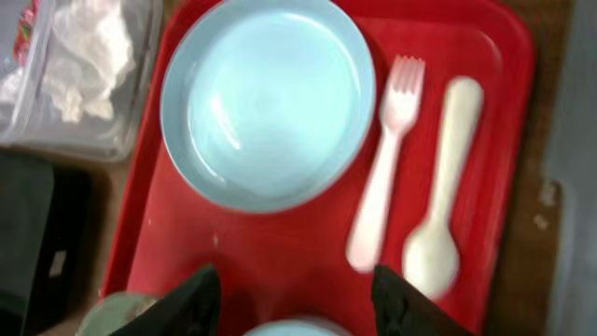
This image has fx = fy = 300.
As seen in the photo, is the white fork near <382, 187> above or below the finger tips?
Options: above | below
above
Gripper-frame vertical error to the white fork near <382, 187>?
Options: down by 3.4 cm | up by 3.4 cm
down by 3.4 cm
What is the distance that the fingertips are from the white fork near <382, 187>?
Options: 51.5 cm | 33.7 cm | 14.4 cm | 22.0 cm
14.4 cm
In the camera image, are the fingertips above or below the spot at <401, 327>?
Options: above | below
above
